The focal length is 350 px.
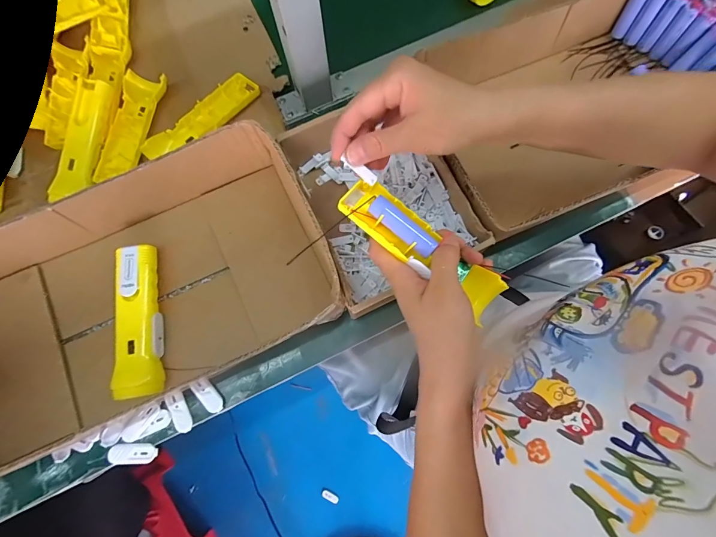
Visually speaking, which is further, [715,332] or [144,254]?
[144,254]

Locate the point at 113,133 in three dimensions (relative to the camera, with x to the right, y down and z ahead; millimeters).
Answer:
(-309, -170, 436)

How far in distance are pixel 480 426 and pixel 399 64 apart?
0.874 feet

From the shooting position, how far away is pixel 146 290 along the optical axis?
378 mm

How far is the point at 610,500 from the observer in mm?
153

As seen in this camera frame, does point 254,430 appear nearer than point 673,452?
No

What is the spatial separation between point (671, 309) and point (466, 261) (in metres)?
0.139

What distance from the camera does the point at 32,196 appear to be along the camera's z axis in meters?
0.431

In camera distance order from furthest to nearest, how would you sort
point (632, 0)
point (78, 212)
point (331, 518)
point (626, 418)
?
point (331, 518)
point (632, 0)
point (78, 212)
point (626, 418)

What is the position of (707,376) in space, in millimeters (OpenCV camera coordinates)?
(156, 48, 154)

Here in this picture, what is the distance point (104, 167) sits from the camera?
42.8cm

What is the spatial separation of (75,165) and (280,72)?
28.4 centimetres

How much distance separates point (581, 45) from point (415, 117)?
0.384 metres

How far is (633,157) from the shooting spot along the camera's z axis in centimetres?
31.6

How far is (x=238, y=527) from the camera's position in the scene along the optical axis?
3.477 feet

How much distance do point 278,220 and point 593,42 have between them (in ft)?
1.618

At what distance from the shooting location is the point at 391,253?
302mm

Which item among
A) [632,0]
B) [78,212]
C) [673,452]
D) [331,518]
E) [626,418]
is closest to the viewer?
[673,452]

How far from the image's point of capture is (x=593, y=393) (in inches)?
7.70

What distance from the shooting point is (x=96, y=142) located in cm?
43.0

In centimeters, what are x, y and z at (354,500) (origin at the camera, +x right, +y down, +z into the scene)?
(-1.2, 71.0, 105.7)

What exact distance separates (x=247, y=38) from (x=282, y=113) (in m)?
0.135

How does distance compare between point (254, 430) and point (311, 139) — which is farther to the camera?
point (254, 430)
